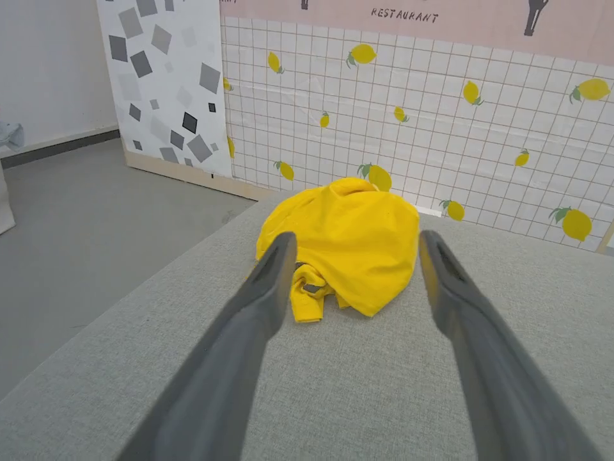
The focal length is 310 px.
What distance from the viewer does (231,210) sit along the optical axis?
3.901 ft

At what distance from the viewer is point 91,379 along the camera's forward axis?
0.822 feet

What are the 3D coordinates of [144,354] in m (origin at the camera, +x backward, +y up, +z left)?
(-0.264, -0.098, 0.128)

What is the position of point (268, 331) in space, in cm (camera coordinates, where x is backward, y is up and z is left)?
(-8.4, -2.6, 1.0)

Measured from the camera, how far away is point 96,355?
0.27 m

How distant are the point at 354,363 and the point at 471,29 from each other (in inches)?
32.32

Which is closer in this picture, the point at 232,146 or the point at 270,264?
the point at 270,264

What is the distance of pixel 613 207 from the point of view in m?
0.72

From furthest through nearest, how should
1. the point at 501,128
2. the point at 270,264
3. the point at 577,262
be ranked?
the point at 501,128
the point at 577,262
the point at 270,264

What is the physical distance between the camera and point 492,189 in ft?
2.75

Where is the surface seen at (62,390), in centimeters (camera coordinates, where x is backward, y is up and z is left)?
(-24.5, -11.7, 17.9)

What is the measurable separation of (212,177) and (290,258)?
4.098ft

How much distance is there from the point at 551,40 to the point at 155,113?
1290 mm

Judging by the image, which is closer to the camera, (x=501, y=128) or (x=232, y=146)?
(x=501, y=128)

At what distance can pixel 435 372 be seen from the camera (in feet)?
0.76

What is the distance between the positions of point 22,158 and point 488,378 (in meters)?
1.91

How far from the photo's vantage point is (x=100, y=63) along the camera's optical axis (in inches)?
61.10

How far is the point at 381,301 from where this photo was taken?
270 mm

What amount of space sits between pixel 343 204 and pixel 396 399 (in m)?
0.17

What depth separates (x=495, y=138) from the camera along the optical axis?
30.47 inches

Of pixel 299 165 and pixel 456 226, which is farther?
pixel 299 165

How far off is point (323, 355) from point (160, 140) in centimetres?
128.7

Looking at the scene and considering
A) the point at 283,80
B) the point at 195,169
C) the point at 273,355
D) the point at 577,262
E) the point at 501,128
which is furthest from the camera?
the point at 195,169
